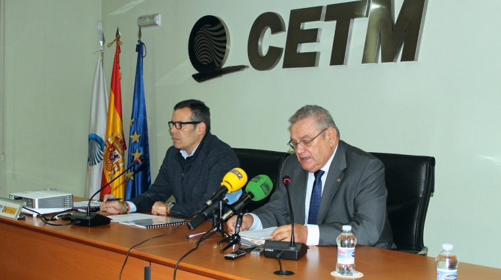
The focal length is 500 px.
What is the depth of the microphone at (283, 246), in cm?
181.5
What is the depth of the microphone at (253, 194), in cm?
208.4
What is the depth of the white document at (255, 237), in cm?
215.6
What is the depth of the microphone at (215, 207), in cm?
199.7
